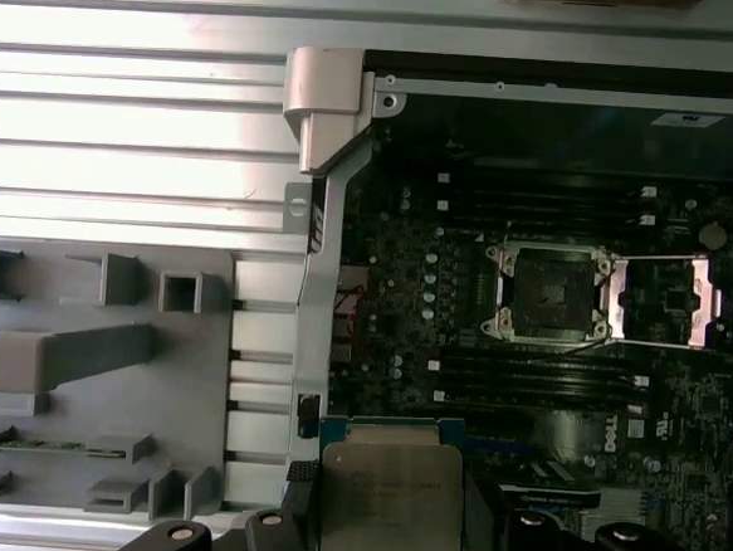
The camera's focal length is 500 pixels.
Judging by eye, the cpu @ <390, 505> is 5.8 inches from the camera.
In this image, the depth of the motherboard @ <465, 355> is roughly 14.5 inches.
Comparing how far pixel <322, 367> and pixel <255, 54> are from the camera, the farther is pixel <255, 54>.
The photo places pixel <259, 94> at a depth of 15.9 inches.
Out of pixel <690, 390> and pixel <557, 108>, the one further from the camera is pixel <690, 390>.
